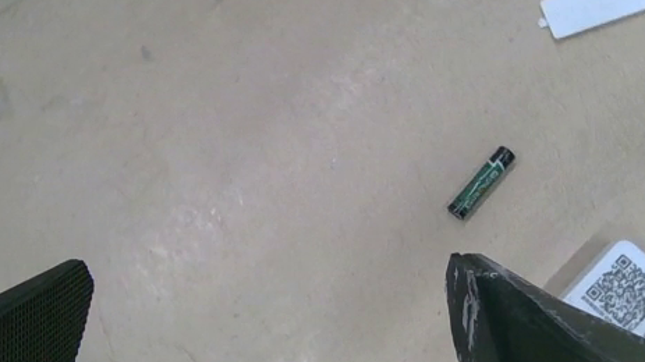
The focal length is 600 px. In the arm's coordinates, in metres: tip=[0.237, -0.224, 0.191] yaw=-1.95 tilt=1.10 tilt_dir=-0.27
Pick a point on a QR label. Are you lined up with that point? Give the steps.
QR label: at (624, 295)
Where the gripper would land if it went straight down: (357, 293)
Offset right in the image: about 0.124 m
Offset up in the image: about -0.003 m
Image right, in the arm's axes = (cos(yaw), sin(yaw)) = (cos(-1.95), sin(-1.95)) = (-0.370, -0.929)
Image up, in the arm's axes = (-sin(yaw), cos(yaw)) = (0.929, -0.370)
Move = offset right * image right + offset up * image up = 0.124 * (-0.370, -0.929) + (-0.003) * (0.929, -0.370) = (-0.049, -0.114) m
Target = tip + move = (0.237, -0.224) + (-0.049, -0.114) = (0.188, -0.338) m
Length of the move = sqrt((-0.049)^2 + (-0.114)^2) = 0.124 m
Lined up (within 0.02 m)? 0.124 >= 0.02, so no
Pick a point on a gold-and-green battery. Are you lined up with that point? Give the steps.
Gold-and-green battery: at (492, 170)
Where the gripper would land if it went straight down: (357, 293)
Offset right in the image: about 0.072 m
Offset up in the image: about 0.061 m
Image right, in the arm's axes = (cos(yaw), sin(yaw)) = (cos(-1.95), sin(-1.95)) = (-0.370, -0.929)
Image up, in the arm's axes = (-sin(yaw), cos(yaw)) = (0.929, -0.370)
Move = offset right * image right + offset up * image up = 0.072 * (-0.370, -0.929) + 0.061 * (0.929, -0.370) = (0.030, -0.089) m
Target = tip + move = (0.237, -0.224) + (0.030, -0.089) = (0.267, -0.313) m
Length of the move = sqrt(0.030^2 + (-0.089)^2) = 0.094 m
Lined up (within 0.02 m)? 0.094 >= 0.02, so no
